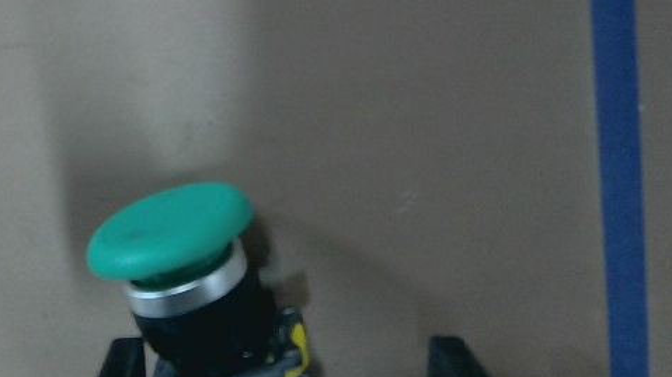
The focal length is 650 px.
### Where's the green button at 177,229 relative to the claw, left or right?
left

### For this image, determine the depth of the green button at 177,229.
about 14.0 centimeters

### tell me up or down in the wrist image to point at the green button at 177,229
up

